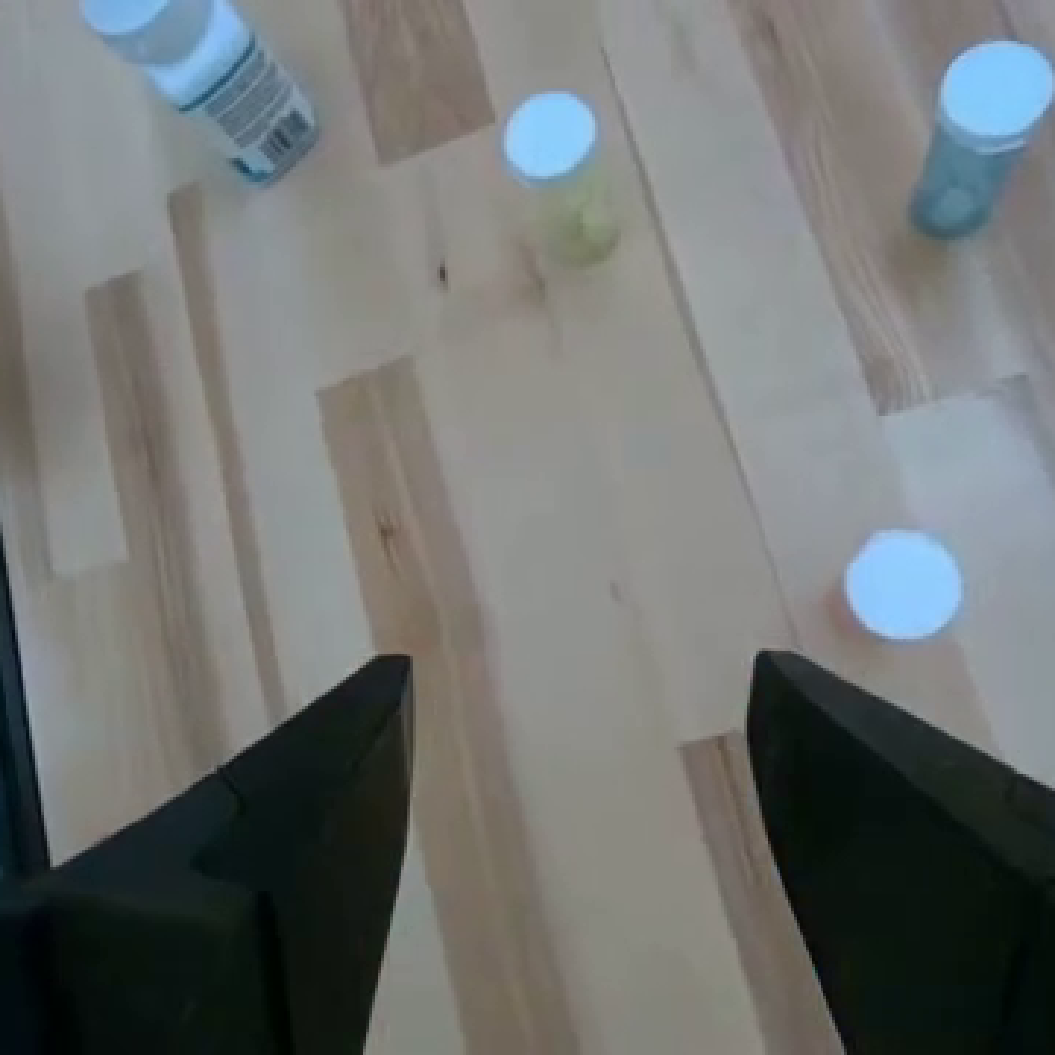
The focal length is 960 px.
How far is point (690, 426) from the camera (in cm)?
31.0
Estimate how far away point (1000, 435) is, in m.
0.285
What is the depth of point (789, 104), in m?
0.317
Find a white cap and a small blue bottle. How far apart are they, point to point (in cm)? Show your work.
White cap: at (904, 584), depth: about 22.8 cm
Small blue bottle: at (1000, 74), depth: about 23.9 cm
Gap across the image: about 13.2 cm
Depth gap = 23.9 - 22.8 = 1.1 cm
Distance = sqrt(gap across the image^2 + depth gap^2) = sqrt(13.2^2 + 1.1^2) = 13.2 cm
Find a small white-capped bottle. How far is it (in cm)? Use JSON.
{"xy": [552, 136], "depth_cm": 27.0}
